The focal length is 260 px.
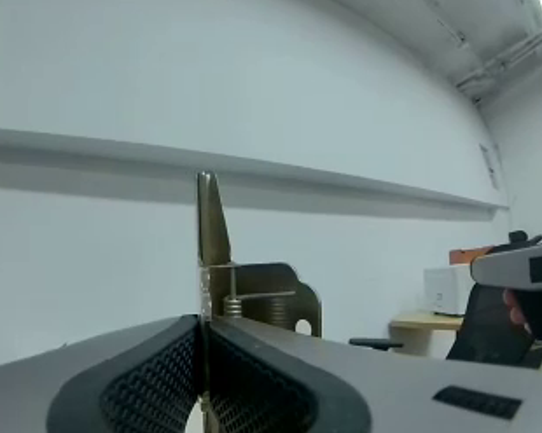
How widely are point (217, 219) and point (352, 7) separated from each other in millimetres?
2653

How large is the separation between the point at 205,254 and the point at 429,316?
5.438 ft

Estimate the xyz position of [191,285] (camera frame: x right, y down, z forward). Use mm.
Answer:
(-273, 251, 901)

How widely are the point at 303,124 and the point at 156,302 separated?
943 mm

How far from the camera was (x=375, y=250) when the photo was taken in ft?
4.877

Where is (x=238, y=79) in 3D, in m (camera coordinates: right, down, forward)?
(-0.116, -0.577, 1.018)

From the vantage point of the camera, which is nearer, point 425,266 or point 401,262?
point 401,262

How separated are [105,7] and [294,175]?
1.109 metres

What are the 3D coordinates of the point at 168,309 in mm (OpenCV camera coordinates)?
(-334, 329, 839)

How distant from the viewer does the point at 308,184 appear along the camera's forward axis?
1305 millimetres

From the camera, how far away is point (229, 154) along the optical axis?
0.906 m

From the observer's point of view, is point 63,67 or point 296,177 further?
point 296,177

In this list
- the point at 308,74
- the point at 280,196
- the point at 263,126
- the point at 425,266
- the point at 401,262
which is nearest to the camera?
the point at 263,126

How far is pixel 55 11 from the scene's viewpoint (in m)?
0.615

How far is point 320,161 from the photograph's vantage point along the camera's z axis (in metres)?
1.153

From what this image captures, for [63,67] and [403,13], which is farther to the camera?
[403,13]

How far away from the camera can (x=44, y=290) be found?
0.619 meters

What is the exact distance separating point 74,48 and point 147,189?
1.993 feet

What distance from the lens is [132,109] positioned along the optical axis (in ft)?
2.410

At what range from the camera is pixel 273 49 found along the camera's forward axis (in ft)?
3.940

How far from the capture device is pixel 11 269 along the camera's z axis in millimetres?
566

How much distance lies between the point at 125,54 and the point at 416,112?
6.764 ft

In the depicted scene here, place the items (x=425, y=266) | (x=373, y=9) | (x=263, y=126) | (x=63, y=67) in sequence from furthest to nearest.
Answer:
(x=373, y=9)
(x=425, y=266)
(x=263, y=126)
(x=63, y=67)
